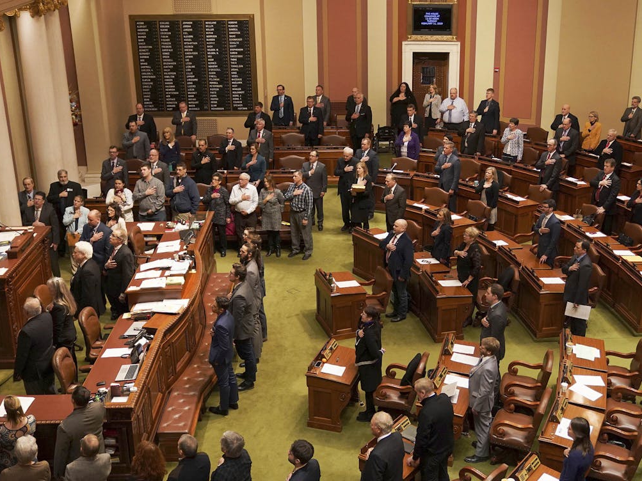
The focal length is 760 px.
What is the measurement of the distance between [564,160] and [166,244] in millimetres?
7441

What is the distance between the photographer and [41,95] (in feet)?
45.7

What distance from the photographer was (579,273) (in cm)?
945

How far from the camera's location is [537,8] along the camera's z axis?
1826 cm

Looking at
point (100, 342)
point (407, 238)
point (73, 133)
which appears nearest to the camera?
point (100, 342)

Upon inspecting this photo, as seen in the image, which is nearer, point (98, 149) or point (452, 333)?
point (452, 333)

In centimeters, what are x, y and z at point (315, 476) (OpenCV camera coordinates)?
(-4, 185, 596)

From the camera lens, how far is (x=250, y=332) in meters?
8.74

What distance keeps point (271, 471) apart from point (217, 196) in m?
6.16

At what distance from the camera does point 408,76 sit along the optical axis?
19.3 metres

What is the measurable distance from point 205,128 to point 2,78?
6094 millimetres

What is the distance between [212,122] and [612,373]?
13224 millimetres

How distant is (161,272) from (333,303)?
2.29 m

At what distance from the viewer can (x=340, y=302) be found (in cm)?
1031

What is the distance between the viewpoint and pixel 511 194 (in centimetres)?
1396

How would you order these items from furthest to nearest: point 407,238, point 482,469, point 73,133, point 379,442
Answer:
point 73,133 > point 407,238 > point 482,469 > point 379,442

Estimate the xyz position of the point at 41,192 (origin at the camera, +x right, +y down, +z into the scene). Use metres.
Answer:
(-4.28, -0.73, 11.96)

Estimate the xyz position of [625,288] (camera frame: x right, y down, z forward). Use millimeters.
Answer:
(4370, 685, 10651)

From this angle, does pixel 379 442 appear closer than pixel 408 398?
Yes

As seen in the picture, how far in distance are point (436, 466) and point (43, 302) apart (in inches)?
204

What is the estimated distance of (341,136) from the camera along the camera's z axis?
17.4 metres

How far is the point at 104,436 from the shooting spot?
7.13 m

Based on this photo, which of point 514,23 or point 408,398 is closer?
point 408,398
